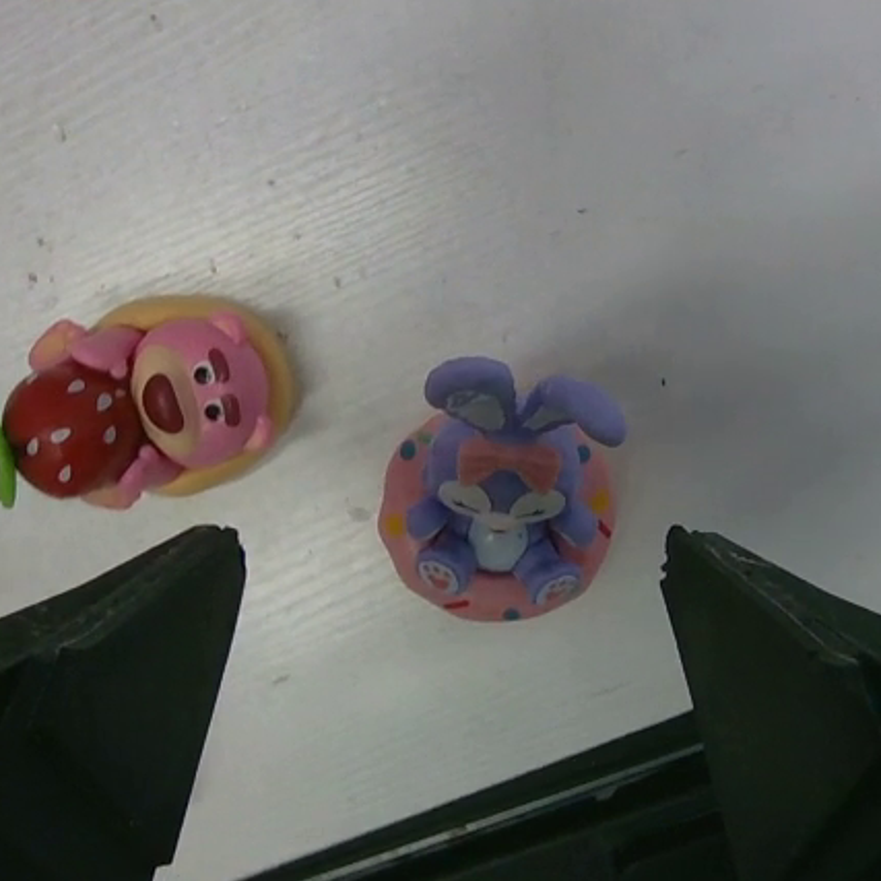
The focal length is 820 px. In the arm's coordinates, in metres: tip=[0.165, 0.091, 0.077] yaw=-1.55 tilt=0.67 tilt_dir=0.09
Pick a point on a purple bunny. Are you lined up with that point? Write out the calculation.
Purple bunny: at (504, 457)
Going straight down, the gripper lands at: (448, 473)
Error right in the image: about 0.011 m
Error up in the image: about 0.006 m
Image right, in the arm's axes = (cos(yaw), sin(yaw)) = (cos(-1.55), sin(-1.55)) = (0.021, -1.000)
Image up, in the arm's axes = (-sin(yaw), cos(yaw)) = (1.000, 0.021)
Move = error right * image right + error up * image up = 0.011 * (0.021, -1.000) + 0.006 * (1.000, 0.021) = (0.006, -0.011) m
Goal = tip + move = (0.165, 0.091) + (0.006, -0.011) = (0.171, 0.080) m
Distance to move = sqrt(0.006^2 + (-0.011)^2) = 0.013 m
Lined up (within 0.02 m)? 0.013 < 0.02, so yes
